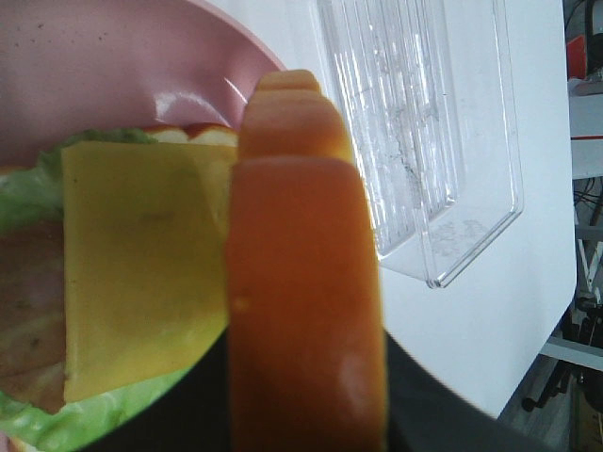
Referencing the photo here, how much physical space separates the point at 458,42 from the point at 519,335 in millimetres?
325

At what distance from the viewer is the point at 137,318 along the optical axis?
16.3 centimetres

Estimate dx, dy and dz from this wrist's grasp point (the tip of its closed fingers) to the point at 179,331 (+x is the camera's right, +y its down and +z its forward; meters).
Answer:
(-0.045, 0.016, 0.054)

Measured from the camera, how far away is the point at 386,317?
1.103 ft

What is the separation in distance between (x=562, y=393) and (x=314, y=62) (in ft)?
10.367

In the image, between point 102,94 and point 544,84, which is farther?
point 544,84

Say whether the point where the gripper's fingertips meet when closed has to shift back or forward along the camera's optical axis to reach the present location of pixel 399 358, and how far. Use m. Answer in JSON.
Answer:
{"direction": "back", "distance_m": 0.035}

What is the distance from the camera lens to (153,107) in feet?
0.644

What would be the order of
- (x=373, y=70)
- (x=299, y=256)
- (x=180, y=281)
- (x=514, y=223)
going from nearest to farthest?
1. (x=299, y=256)
2. (x=180, y=281)
3. (x=373, y=70)
4. (x=514, y=223)

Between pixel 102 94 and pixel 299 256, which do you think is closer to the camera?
pixel 299 256

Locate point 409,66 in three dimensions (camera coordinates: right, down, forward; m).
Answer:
(0.078, -0.098, 0.331)

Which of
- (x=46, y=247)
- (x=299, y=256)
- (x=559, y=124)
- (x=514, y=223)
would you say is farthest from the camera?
(x=559, y=124)

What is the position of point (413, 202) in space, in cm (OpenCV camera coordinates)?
(6.5, -0.1, 26.7)

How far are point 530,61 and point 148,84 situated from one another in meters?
0.422

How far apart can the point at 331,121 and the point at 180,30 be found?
0.435ft

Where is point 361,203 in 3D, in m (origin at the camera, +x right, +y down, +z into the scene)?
(0.009, 0.000, 0.064)

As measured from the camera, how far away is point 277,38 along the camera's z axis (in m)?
0.248

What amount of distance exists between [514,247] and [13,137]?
460mm

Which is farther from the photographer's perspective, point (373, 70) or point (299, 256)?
point (373, 70)

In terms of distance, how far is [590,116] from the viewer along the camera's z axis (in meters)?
1.501

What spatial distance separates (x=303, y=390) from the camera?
5.7 cm

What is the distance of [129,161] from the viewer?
0.163 m

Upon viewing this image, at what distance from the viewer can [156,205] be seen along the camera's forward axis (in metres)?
0.168

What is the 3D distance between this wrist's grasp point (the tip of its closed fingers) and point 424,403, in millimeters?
53

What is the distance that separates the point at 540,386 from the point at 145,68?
10.367ft

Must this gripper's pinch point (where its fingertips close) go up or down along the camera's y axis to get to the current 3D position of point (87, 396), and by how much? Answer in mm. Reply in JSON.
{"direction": "down", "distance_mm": 32}

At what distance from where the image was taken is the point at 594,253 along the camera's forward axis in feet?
9.200
